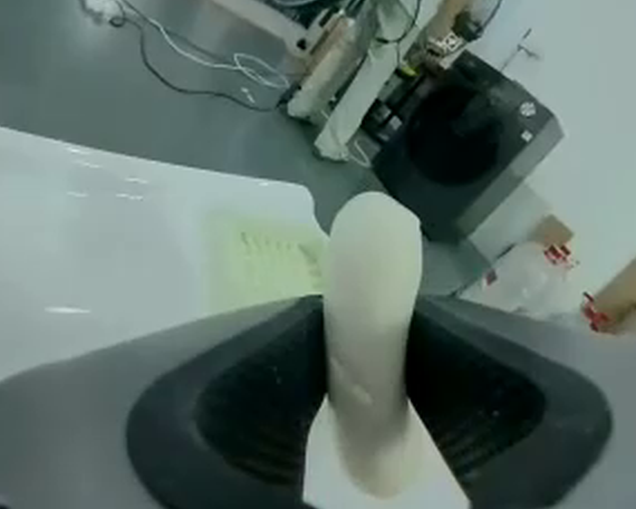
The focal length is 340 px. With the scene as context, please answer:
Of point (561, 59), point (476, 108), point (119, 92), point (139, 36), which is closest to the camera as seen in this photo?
point (119, 92)

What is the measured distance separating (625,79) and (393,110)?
1712 millimetres

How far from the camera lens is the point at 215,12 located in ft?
6.50

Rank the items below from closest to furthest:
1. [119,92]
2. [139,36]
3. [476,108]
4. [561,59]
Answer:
[119,92] → [139,36] → [476,108] → [561,59]

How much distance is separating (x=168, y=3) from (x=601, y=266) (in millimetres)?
3068

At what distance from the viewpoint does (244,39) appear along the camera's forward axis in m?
1.96

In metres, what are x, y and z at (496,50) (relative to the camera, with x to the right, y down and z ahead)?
(1.253, -1.358, 1.835)

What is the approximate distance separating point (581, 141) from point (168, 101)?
2228mm

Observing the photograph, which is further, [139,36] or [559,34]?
[559,34]

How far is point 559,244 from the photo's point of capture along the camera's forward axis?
1775mm

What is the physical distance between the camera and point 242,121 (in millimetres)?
1313

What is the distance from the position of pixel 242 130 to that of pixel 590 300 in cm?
191.2

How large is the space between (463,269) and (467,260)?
0.455 ft

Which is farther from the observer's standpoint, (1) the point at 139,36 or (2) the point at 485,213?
(2) the point at 485,213

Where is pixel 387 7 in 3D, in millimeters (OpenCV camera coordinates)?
(271, -996, 1106)

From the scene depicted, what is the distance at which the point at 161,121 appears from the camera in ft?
3.30

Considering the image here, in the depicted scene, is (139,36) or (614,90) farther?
(614,90)

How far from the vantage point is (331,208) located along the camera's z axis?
53.03 inches

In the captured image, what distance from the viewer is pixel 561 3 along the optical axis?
4.806 ft

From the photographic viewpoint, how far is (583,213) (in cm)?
169.8

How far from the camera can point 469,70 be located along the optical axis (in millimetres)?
1363

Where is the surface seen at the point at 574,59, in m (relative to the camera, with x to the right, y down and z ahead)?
(1.649, -1.132, 1.521)

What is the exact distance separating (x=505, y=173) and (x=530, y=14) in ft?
4.57
